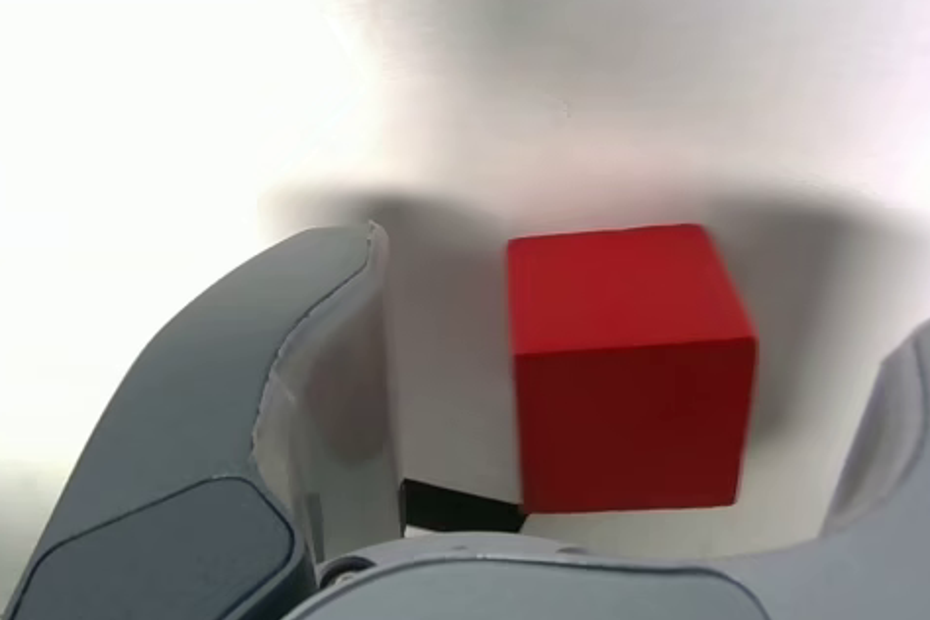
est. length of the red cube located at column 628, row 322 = 53 mm
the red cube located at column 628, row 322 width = 37 mm
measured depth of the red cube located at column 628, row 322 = 123 mm
